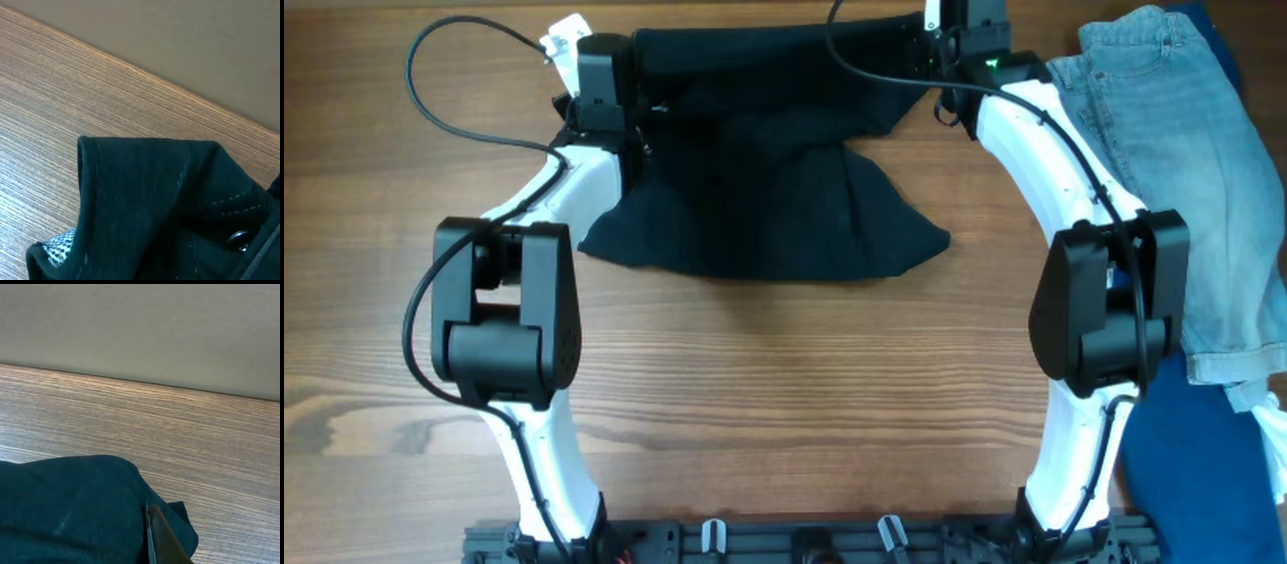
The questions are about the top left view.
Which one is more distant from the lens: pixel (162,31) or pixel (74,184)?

Pixel (162,31)

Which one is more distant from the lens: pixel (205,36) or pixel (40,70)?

Pixel (40,70)

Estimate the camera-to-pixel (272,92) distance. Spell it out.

Twenty-three centimetres

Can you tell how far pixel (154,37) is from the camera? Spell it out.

Twenty-four centimetres

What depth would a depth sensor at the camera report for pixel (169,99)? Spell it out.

Twenty-six centimetres

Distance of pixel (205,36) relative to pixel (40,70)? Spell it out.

Sixteen centimetres

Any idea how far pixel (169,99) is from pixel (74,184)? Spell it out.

Thirteen centimetres

